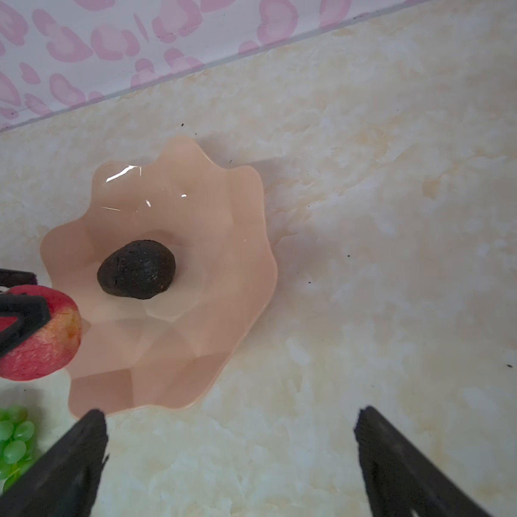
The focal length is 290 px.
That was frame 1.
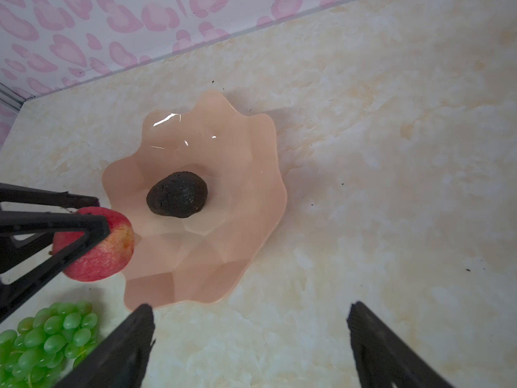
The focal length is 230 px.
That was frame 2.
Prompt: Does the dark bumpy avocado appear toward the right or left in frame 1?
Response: left

